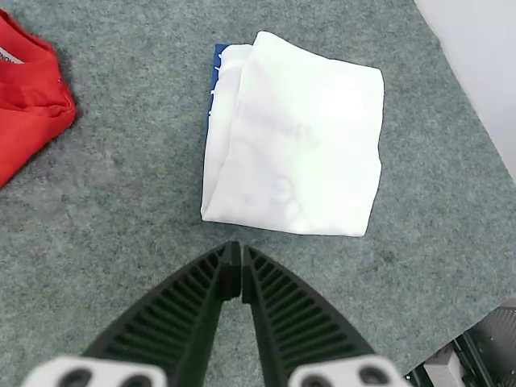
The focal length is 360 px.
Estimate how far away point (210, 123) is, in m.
0.307
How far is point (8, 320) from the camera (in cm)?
27.8
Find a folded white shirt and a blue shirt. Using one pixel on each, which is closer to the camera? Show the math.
Folded white shirt: at (298, 136), depth ≈ 30.4 cm
Blue shirt: at (217, 62), depth ≈ 34.4 cm
Depths: 30.4 < 34.4
Closer to the camera: folded white shirt
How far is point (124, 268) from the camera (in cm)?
30.3
